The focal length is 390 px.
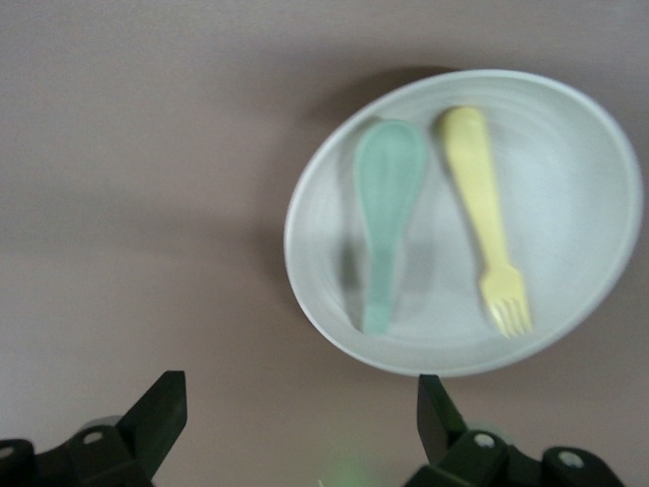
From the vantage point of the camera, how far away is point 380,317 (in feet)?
0.893

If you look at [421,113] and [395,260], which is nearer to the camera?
[421,113]

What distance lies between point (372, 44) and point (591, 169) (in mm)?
144

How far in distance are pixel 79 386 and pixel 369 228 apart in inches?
10.36

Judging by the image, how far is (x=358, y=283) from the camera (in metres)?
0.263

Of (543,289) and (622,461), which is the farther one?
(622,461)

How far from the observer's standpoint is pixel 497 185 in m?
0.231

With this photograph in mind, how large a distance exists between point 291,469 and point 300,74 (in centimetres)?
33.5

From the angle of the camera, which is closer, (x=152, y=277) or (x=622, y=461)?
(x=152, y=277)

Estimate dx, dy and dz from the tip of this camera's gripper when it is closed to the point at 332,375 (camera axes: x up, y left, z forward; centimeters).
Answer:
(-3.7, -1.4, 14.0)

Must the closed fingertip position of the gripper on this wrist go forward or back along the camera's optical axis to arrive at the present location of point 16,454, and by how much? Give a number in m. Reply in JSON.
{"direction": "back", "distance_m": 0.065}

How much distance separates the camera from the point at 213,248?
9.90 inches

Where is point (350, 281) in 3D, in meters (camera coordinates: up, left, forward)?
(-0.022, -0.015, 0.263)

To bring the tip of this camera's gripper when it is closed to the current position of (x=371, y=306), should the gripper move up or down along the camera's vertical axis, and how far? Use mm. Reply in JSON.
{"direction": "up", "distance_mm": 22}

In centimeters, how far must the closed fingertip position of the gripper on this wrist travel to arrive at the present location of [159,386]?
5.8

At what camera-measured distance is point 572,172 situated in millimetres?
226

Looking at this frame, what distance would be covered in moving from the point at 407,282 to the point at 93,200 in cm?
20.4

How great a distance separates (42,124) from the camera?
8.42 inches

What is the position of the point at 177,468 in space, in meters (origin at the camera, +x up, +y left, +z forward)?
(-0.205, 0.140, 0.363)

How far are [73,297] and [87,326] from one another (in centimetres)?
2.5

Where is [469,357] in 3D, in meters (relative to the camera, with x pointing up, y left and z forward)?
(-0.078, -0.101, 0.279)

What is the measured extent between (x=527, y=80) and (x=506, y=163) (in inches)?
1.80

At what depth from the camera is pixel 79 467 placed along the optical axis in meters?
0.095

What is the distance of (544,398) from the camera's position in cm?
31.7

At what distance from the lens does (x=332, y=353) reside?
29.3 centimetres

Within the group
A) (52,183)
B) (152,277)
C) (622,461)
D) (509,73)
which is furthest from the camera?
(622,461)

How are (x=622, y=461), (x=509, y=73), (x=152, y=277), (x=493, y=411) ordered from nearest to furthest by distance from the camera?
(x=509, y=73) → (x=152, y=277) → (x=493, y=411) → (x=622, y=461)
